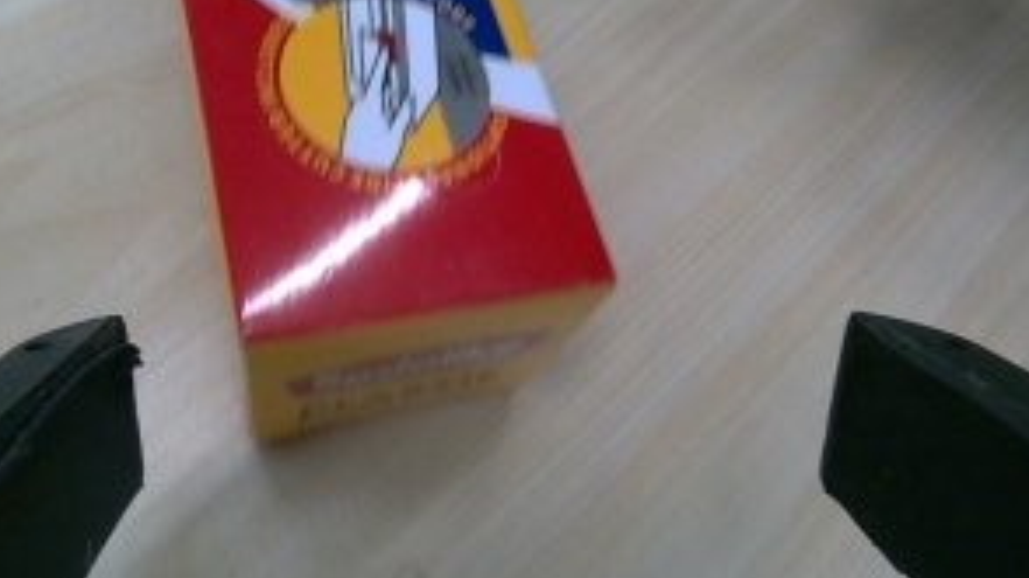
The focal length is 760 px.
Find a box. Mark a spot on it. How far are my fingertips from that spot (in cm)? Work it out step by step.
Where the fingertips would meet: at (471, 348), depth ~ 11.4 cm
Box: at (418, 264), depth ~ 10.2 cm
Ahead = object depth - fingertip depth = 10.2 - 11.4 = -1.2 cm
Right of the fingertips ~ -0.8 cm
Down from the fingertips ~ -1.2 cm
Distance = sqrt(ahead**2 + right**2 + down**2) = sqrt((-1.2)**2 + (-0.8)**2 + (-1.2)**2) = 1.9 cm
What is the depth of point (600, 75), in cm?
19.2
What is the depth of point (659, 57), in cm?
19.9
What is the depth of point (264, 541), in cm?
13.5
